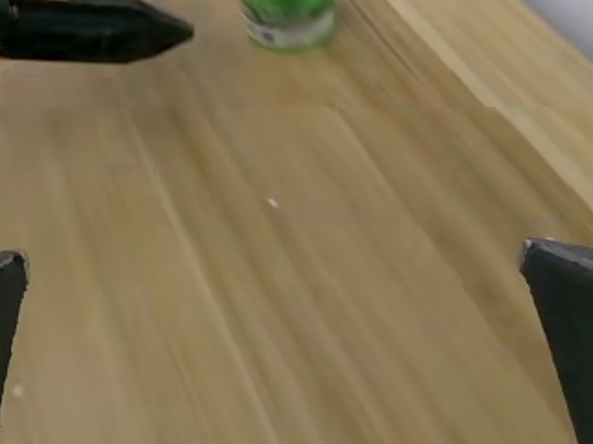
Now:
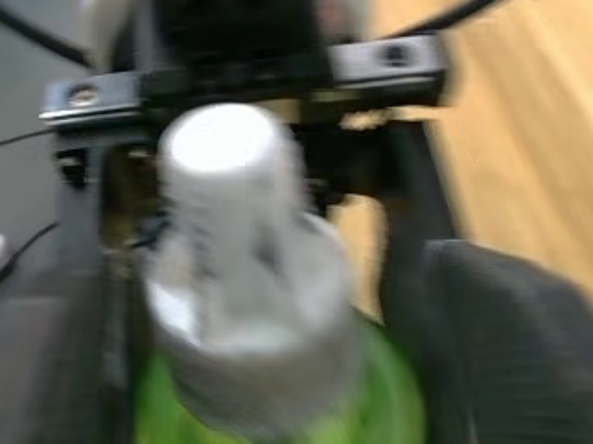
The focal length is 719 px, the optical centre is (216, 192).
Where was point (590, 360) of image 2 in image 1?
on the gripper
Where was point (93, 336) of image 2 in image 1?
on the gripper
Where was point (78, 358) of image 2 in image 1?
on the gripper
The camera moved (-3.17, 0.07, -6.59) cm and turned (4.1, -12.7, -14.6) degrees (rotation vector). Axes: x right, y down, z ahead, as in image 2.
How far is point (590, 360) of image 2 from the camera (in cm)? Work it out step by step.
Same point in image 1: it moves with the camera, so can't triangulate
Depth by eye: about 6.8 cm
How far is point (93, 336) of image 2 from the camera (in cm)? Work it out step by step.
Same point in image 1: it moves with the camera, so can't triangulate
Depth by eye: about 8.0 cm
